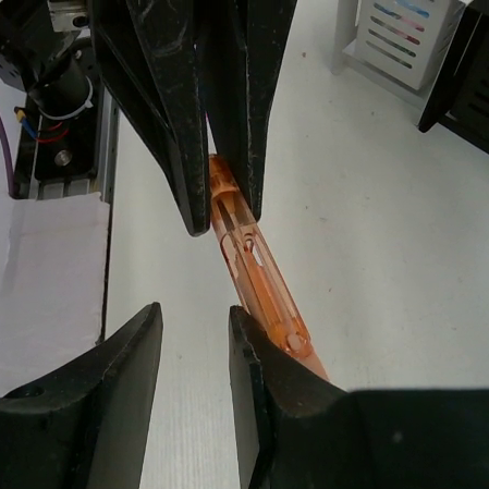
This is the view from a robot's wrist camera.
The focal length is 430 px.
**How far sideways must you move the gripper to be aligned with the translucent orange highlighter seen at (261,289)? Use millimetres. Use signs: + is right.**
21

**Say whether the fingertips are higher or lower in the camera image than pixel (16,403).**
higher

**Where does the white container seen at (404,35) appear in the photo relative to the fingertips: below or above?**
above

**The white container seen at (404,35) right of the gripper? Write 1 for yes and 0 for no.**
1

